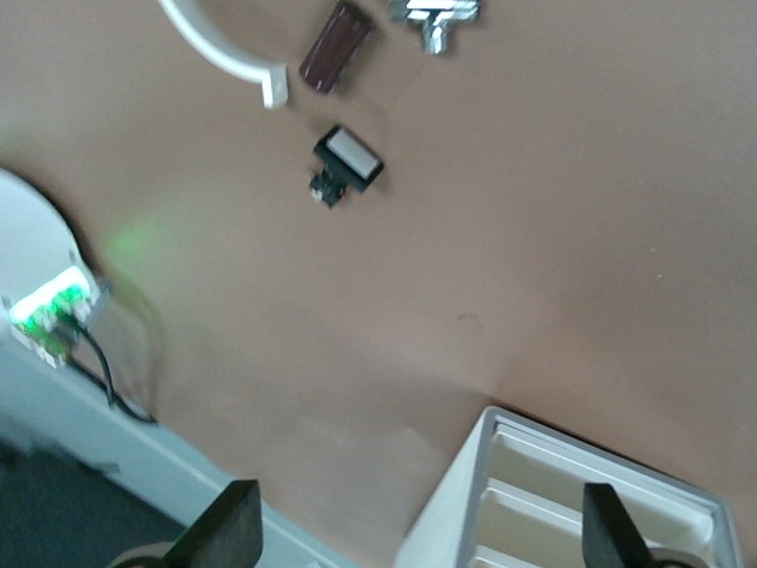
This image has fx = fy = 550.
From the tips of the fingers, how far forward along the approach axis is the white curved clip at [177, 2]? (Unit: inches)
That'd be 9.9 in.
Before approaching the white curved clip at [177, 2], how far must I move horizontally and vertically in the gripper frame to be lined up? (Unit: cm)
Go 19.2 cm to the left and 26.1 cm up.
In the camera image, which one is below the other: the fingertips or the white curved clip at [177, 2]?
In the camera image, the fingertips are below the white curved clip at [177, 2].
